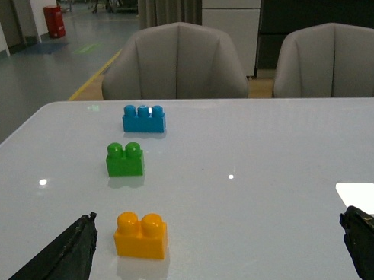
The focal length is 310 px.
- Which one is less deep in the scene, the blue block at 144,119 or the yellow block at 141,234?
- The yellow block is nearer.
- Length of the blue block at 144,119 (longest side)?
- Maybe 9.7 cm.
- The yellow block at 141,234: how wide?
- 6.5 cm wide.
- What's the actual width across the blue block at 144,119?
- Approximately 6.4 cm.
